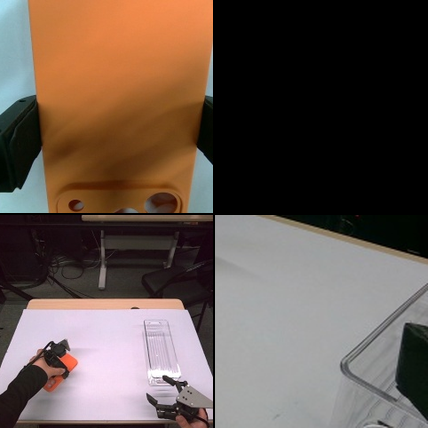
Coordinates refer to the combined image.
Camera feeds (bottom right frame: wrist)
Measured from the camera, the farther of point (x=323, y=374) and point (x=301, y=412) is point (x=323, y=374).
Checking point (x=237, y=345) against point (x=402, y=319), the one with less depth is point (x=402, y=319).
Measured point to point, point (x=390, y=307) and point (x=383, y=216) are 180.7 cm apart.
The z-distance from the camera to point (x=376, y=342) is 17.5 cm.
